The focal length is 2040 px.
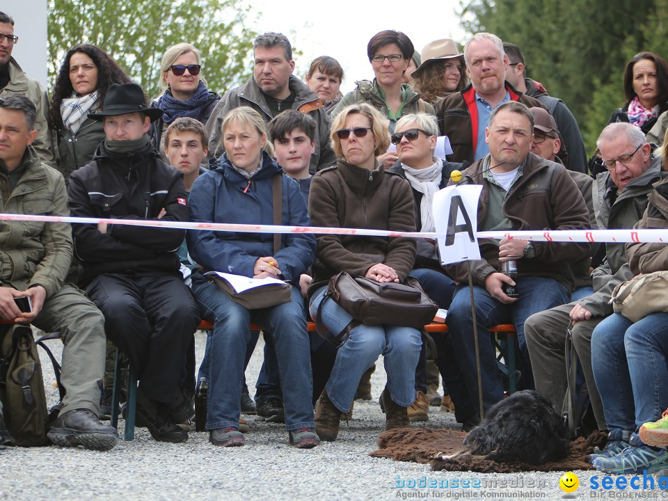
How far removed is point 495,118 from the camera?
1408cm

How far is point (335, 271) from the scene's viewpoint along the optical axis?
13539 mm

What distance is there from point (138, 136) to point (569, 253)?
2.94 m

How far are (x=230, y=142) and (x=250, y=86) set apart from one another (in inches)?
126

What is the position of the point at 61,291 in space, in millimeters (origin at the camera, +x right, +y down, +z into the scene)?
(-1687, 256, 12666)

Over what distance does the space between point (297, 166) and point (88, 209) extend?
7.68 feet

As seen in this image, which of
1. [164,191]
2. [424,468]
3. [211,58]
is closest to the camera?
[424,468]

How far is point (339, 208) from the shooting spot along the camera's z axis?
547 inches

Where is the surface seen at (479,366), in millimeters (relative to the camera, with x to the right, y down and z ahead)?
(866, 692, 12199)

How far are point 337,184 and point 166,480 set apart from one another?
4.39 metres

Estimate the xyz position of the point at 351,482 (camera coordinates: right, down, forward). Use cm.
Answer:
(8, 113, 995)

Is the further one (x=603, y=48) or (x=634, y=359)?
(x=603, y=48)

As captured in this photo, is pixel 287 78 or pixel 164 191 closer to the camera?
pixel 164 191

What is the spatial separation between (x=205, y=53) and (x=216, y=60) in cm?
25

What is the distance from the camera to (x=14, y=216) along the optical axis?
12.4 m

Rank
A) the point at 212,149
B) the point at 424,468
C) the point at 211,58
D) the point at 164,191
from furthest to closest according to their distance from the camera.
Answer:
the point at 211,58 > the point at 212,149 > the point at 164,191 > the point at 424,468

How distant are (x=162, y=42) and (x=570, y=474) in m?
27.9

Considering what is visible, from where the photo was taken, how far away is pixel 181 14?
38.2m

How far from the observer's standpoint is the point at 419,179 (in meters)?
15.0

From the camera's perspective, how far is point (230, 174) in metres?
13.6

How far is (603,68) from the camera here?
4334cm

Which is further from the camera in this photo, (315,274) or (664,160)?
(315,274)

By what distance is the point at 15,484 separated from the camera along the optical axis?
9.45 m
